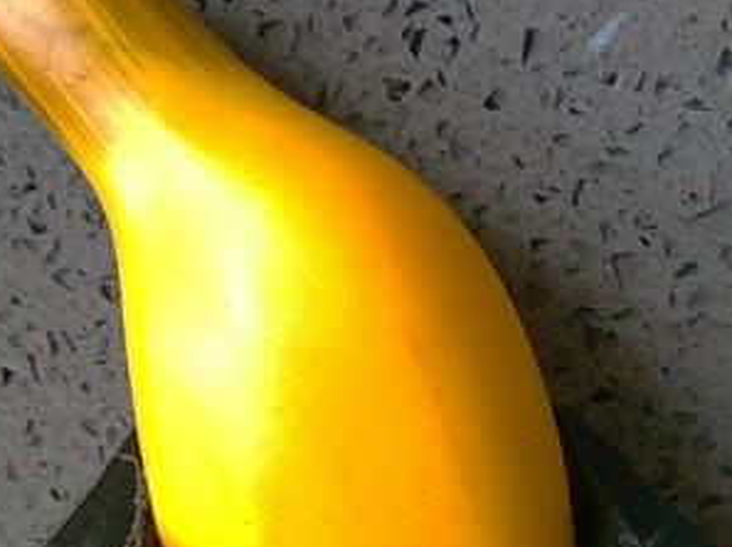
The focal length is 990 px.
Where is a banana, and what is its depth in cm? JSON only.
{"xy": [358, 481], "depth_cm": 7.2}
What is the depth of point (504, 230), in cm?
10.2
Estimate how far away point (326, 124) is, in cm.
8.7
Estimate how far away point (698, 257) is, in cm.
9.8
